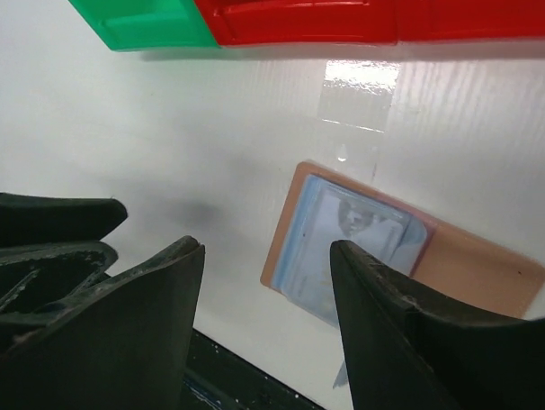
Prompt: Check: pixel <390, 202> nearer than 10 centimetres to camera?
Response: No.

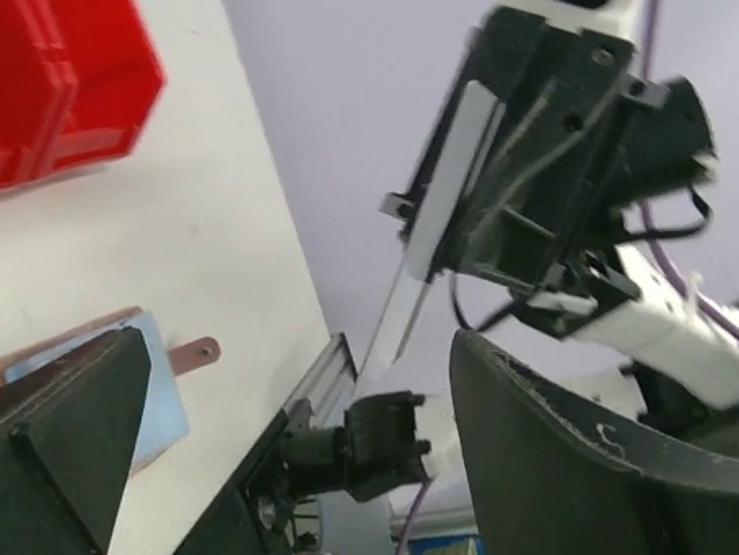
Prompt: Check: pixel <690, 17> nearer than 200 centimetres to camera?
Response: Yes.

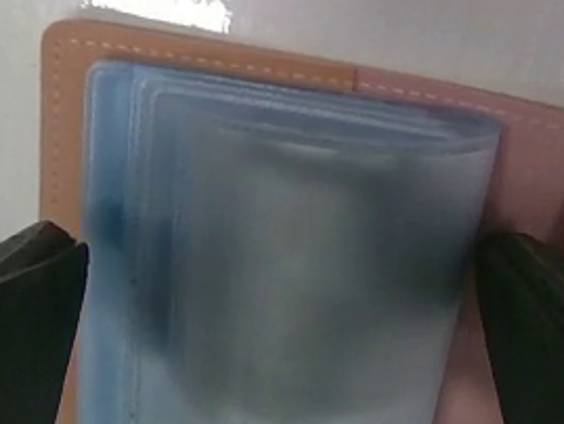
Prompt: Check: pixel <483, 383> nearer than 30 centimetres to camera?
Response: Yes.

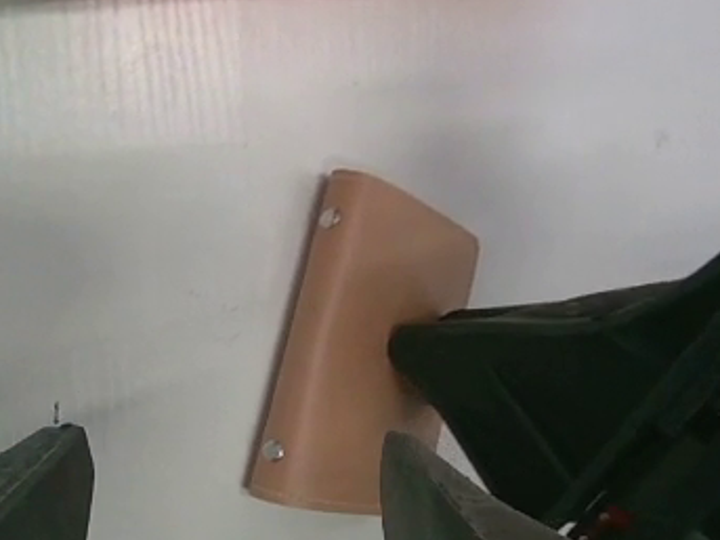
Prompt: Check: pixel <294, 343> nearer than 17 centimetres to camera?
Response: No.

